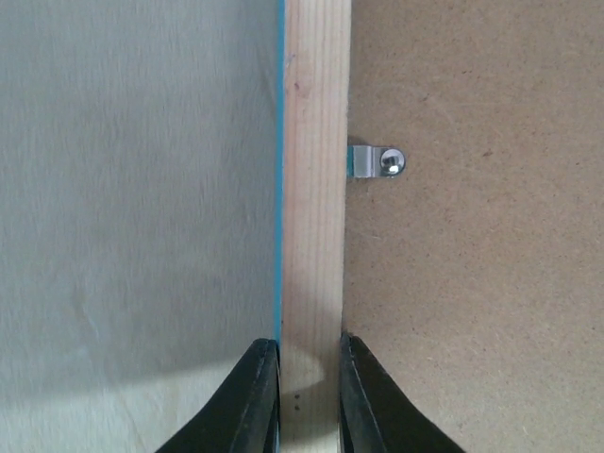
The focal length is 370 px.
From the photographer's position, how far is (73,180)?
0.09 metres

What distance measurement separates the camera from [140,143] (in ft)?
0.31

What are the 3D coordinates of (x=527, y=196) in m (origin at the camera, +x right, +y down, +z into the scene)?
(0.067, -0.009, 0.109)

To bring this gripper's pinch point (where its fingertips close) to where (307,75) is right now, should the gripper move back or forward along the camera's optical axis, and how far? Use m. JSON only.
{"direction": "back", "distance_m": 0.021}

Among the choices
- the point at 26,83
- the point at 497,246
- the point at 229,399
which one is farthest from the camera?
the point at 497,246

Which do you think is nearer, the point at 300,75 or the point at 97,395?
the point at 300,75

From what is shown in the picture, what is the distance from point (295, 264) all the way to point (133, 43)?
0.225 ft

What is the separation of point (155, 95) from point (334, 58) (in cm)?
4.8

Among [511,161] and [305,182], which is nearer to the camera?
[305,182]

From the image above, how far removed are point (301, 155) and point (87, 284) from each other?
0.07 metres

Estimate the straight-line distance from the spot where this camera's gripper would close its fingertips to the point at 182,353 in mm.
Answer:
35

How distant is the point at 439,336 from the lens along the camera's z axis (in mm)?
108

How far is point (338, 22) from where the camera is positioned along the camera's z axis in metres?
0.07

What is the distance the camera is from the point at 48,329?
0.10m

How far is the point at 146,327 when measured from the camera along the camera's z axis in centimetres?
10.0

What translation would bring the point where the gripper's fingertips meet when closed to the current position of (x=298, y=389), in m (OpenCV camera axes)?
(-0.002, 0.003, -0.011)

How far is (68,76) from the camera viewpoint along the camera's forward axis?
0.295 feet

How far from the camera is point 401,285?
0.342 ft

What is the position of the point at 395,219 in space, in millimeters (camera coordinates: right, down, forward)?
(26, -2, 103)

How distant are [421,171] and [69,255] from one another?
0.317 feet

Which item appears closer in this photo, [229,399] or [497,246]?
[229,399]

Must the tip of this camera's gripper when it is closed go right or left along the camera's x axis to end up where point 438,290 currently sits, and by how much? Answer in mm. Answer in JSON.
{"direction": "right", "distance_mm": 38}

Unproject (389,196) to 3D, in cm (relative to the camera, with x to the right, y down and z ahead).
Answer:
(2.4, -0.9, 10.2)

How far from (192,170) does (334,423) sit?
7.2 cm

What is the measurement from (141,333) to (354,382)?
0.204ft

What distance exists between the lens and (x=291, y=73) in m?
0.07

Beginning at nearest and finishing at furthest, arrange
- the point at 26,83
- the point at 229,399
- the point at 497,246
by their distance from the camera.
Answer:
the point at 229,399, the point at 26,83, the point at 497,246
